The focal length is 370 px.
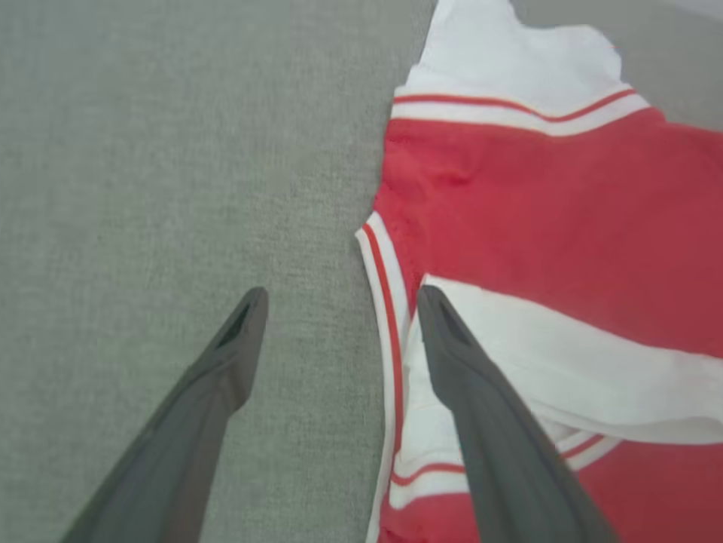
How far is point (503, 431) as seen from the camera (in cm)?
6.5

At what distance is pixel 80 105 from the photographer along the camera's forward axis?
16.6 centimetres

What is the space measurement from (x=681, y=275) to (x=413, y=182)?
14.9 cm

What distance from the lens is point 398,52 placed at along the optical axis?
21.6 centimetres

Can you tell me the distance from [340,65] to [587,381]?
0.199 metres

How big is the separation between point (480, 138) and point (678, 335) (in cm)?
13.7

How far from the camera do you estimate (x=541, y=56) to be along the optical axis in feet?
0.787

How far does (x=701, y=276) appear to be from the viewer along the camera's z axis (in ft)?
0.640

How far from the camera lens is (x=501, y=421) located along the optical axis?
0.066 m

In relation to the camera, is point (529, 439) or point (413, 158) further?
point (413, 158)

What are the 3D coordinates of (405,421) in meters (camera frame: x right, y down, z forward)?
(0.017, 0.060, 0.145)

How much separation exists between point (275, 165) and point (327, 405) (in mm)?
112

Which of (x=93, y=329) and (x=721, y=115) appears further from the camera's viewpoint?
(x=721, y=115)

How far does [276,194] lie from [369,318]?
7.1 cm

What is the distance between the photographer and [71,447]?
4.91 inches

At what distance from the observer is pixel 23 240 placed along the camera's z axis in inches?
5.60

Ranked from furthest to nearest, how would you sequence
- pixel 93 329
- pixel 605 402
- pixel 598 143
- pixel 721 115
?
pixel 721 115, pixel 598 143, pixel 605 402, pixel 93 329

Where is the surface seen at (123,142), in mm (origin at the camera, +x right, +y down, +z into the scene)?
(-110, -60, 163)

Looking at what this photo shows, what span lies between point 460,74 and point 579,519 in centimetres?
22.1

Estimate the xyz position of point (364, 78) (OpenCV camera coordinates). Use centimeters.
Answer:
(0.2, -10.5, 20.3)

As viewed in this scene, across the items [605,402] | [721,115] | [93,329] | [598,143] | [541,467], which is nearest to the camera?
[541,467]

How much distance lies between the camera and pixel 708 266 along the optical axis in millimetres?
197

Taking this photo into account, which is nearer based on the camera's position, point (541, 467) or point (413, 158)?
point (541, 467)
